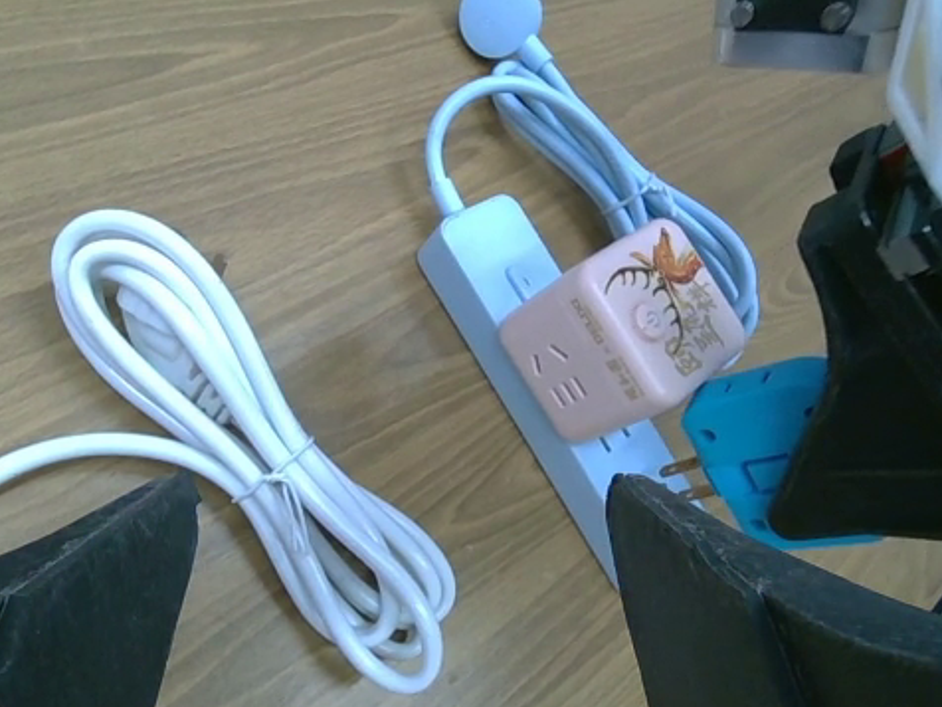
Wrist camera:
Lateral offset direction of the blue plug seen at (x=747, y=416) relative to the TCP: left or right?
right
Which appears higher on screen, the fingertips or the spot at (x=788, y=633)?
the fingertips
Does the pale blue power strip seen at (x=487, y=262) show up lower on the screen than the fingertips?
no
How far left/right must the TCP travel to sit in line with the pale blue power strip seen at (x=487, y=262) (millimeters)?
28 mm to the right
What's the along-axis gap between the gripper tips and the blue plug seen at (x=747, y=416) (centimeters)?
roughly 6.9 cm
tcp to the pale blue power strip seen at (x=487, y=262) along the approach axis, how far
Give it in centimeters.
roughly 15.5 cm
